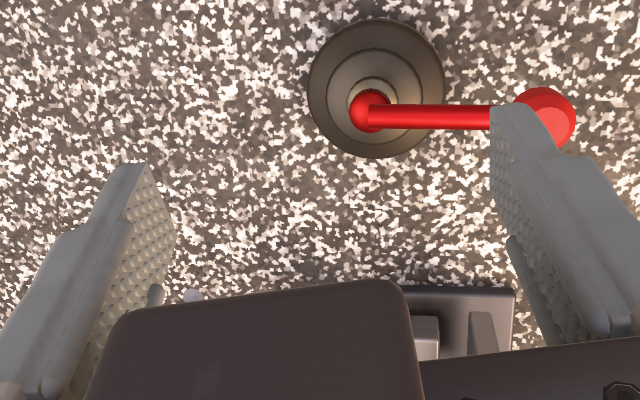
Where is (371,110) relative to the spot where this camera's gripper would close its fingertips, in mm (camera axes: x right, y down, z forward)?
(31, -48, 183)

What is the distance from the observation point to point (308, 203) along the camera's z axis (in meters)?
0.468

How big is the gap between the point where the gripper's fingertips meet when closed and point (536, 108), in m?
0.201

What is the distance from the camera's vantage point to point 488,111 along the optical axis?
0.330m

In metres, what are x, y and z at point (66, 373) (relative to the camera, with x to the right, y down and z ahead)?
(-0.045, 0.031, 0.098)

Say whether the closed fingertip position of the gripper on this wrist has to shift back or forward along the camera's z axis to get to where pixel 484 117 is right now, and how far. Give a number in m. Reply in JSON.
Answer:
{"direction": "forward", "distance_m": 0.172}

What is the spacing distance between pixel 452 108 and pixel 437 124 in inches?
0.51

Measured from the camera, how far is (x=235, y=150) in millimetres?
459

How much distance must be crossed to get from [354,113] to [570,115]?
0.127 m

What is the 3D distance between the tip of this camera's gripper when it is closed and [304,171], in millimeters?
300

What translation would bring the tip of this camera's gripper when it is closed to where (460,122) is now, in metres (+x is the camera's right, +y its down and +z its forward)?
(0.085, -0.040, 0.175)

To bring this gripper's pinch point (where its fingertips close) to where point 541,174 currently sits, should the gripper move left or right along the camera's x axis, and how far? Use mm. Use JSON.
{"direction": "right", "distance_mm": 47}

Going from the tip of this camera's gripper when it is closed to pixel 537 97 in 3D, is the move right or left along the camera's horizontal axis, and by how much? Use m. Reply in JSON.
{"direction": "right", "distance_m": 0.124}

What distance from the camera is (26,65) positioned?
0.456m

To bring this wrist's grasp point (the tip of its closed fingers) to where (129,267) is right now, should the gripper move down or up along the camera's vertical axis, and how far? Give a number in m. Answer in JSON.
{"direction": "down", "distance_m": 0.023}

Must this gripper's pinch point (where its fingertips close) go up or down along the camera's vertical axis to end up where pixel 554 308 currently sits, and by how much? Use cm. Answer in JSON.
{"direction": "down", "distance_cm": 2.9}

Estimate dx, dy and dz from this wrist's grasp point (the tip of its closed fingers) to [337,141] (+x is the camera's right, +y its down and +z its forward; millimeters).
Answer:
(13, -38, 261)

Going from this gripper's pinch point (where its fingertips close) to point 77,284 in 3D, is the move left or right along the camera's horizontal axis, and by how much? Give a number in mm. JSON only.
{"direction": "left", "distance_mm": 51}

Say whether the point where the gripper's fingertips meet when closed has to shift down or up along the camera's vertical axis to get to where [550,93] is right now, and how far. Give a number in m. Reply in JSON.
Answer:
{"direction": "up", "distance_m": 0.054}
